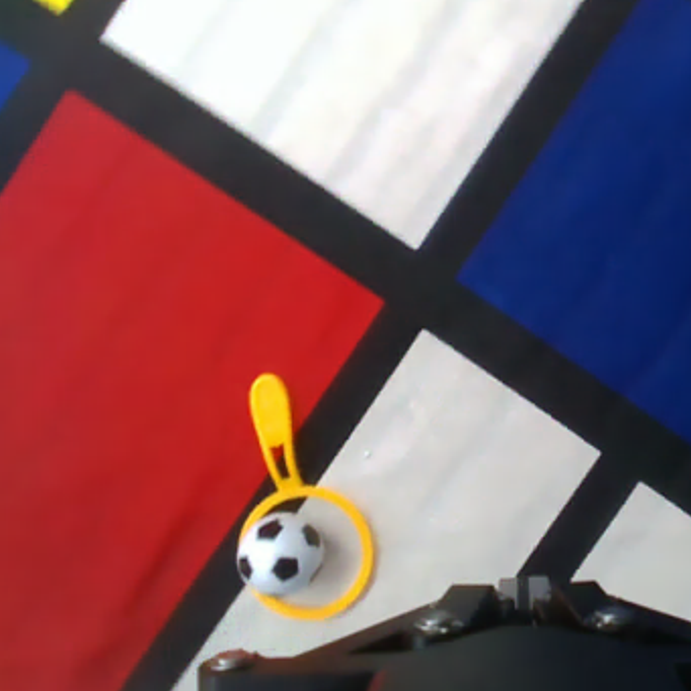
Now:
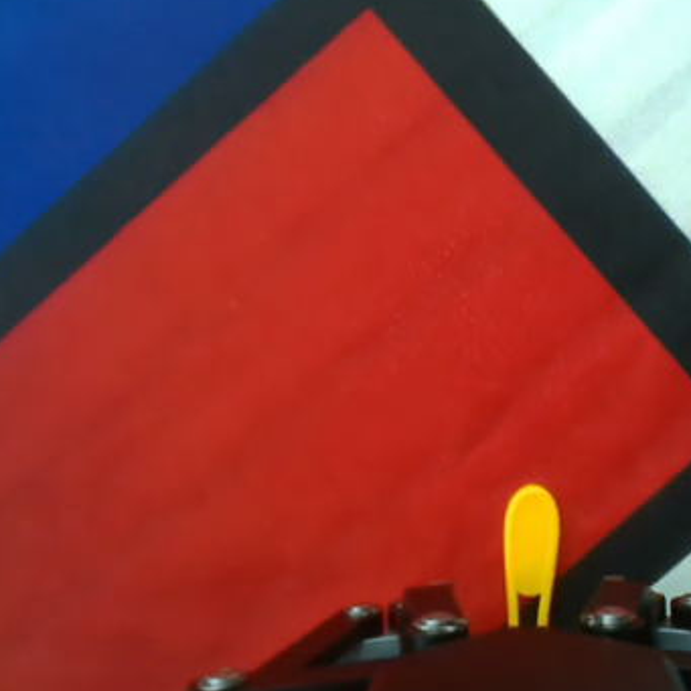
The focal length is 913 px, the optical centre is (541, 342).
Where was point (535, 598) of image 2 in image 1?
[284, 449]
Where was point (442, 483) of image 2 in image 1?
[204, 389]
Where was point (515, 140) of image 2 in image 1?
[191, 148]
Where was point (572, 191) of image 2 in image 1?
[238, 172]
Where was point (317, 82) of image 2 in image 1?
[50, 142]
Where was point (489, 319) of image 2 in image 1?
[206, 271]
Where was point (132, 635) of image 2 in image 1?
[25, 544]
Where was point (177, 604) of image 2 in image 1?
[49, 516]
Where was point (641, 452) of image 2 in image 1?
[330, 334]
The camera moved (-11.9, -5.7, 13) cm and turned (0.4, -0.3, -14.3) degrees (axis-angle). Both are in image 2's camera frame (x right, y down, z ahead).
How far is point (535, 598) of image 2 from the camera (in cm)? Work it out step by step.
Match in image 1: (284, 449)
Lens distortion: small
With the camera's turn undone = (284, 449) rotated by (-0.4, 0.3, 14.3) degrees = (270, 389)
Parallax in x = 270 - 535 = -265 px
Pixels from centre = 270 - 541 = -271 px
Depth = (focal length × move right - pixels from centre × move ahead) / parallax = (913 × (-11.9) - (-271) × 13) / (-265) = (-10864.7 - (-3523)) / (-265) = -7341.7 / (-265) = 27.7 cm
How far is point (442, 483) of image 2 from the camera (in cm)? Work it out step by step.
Match in image 1: (204, 389)
Lens distortion: small
With the camera's turn undone = (204, 389) rotated by (-0.4, 0.3, 14.3) degrees = (207, 311)
Parallax in x = 207 - 442 = -235 px
Pixels from centre = 207 - 541 = -334 px
Depth = (focal length × move right - pixels from centre × move ahead) / parallax = (913 × (-11.9) - (-334) × 13) / (-235) = (-10864.7 - (-4342)) / (-235) = -6522.7 / (-235) = 27.8 cm
